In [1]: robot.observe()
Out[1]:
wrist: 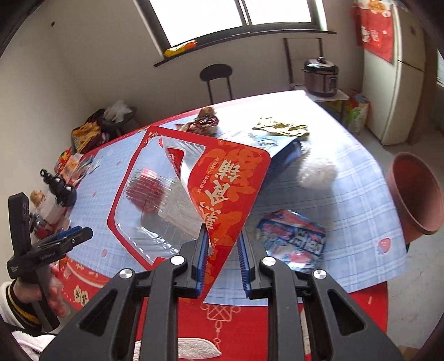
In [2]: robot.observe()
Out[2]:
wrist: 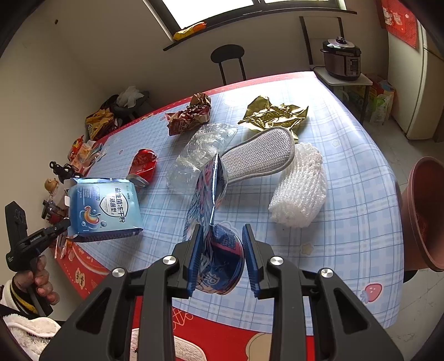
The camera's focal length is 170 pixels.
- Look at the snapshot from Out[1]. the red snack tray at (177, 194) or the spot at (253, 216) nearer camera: The red snack tray at (177, 194).
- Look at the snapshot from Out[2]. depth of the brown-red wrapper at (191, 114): 41.5 cm.
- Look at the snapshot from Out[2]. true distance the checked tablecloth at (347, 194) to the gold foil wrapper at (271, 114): 23.1 cm.
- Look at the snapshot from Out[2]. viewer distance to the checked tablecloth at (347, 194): 20.0 cm.
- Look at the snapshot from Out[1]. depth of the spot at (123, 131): 132.8 cm.
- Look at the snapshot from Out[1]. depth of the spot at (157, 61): 100.6 cm.
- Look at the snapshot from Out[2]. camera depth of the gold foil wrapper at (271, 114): 34.0 cm.
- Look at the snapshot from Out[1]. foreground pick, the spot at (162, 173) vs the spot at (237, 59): The spot at (162, 173).
